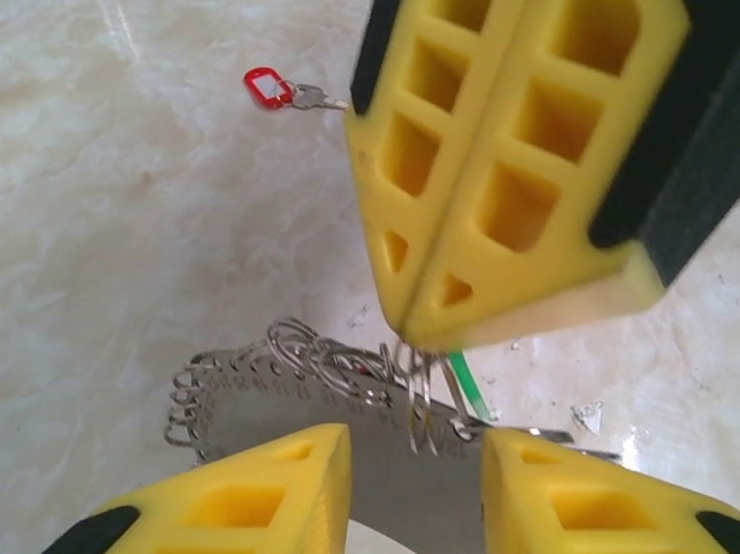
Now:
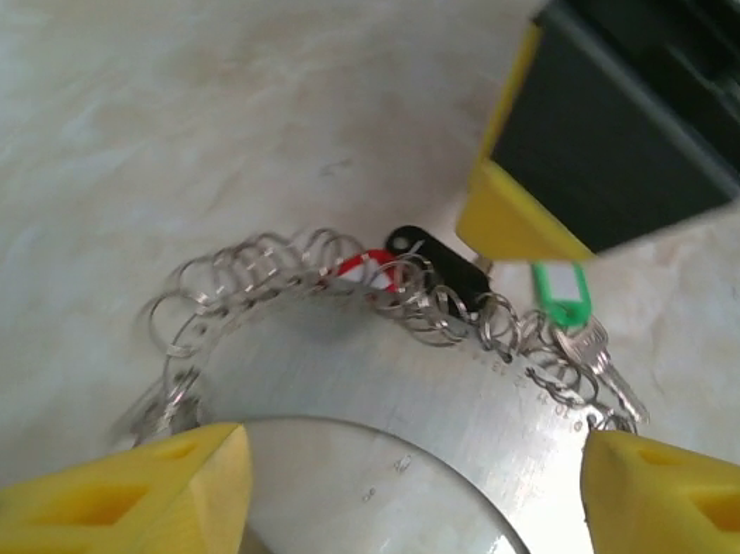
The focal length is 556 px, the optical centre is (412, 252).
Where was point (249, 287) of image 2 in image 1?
hidden
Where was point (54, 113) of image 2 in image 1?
[104, 372]
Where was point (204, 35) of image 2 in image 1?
[200, 251]
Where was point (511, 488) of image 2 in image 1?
hidden
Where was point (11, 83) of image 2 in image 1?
[57, 362]
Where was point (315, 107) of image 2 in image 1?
[318, 272]
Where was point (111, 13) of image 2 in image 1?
[115, 264]
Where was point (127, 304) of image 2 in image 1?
hidden
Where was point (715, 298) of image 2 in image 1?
[709, 291]
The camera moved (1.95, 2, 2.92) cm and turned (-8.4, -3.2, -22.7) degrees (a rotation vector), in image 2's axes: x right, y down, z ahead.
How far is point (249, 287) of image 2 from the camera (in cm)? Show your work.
Match in image 1: hidden, so can't triangulate
Depth by eye ≈ 21.0 cm
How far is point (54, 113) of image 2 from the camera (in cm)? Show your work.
Match in image 1: (104, 372)
Lens distortion: small
Without the rotation = (104, 372) rotated by (8.4, 3.2, 22.7) degrees = (138, 172)
Parallax in x = 138 − 54 = 84 px
Pixels from centre = 138 − 412 = -274 px
Depth = (focal length × move right − pixels from centre × move ahead) ÷ parallax = (556 × 1.95 − (-274) × 2.92) ÷ 84 = (1084.2 − (-800.08)) ÷ 84 = 1884.28 ÷ 84 = 22.4 cm
